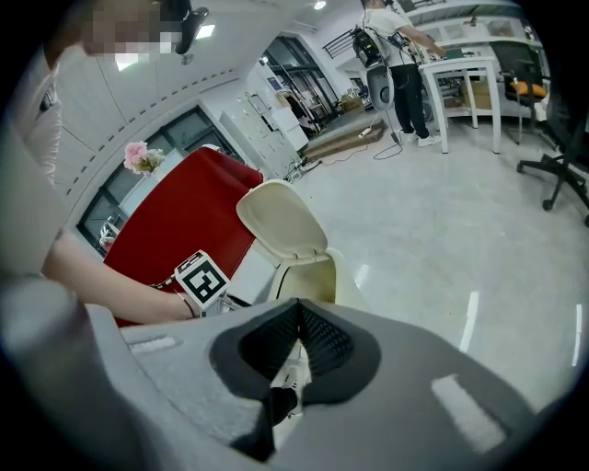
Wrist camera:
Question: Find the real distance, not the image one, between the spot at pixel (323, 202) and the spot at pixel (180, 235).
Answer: 1.25 metres

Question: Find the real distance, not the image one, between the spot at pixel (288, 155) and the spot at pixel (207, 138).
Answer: 1.82 metres

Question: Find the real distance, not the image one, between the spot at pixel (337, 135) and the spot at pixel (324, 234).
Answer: 2.74 metres

